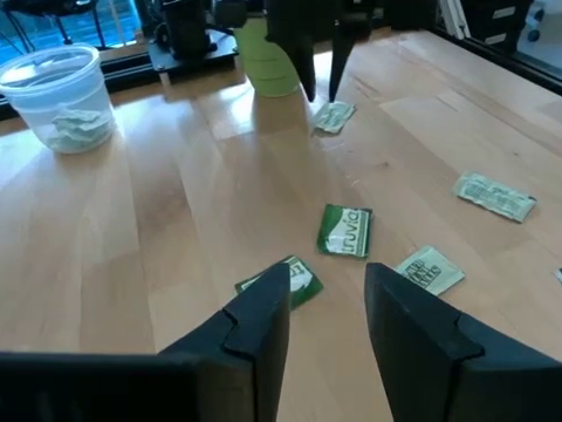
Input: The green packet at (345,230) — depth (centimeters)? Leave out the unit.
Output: 30.6
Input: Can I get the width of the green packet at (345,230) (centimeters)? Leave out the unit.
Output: 4.0
